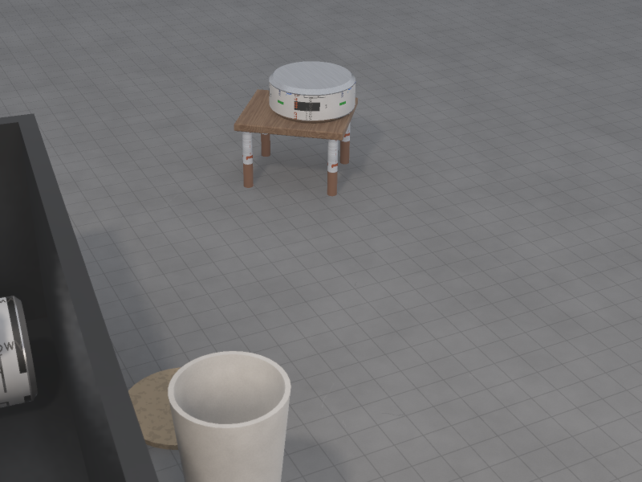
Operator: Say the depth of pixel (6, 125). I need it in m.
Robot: 0.709 m
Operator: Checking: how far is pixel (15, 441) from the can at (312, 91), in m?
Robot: 0.438 m
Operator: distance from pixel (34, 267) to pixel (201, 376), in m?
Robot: 0.259 m
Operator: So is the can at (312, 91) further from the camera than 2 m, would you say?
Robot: Nope
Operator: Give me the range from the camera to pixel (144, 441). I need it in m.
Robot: 0.422 m
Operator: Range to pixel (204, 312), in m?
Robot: 0.809 m
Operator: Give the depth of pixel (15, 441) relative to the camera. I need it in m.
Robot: 0.668 m
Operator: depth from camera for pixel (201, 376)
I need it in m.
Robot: 0.568 m
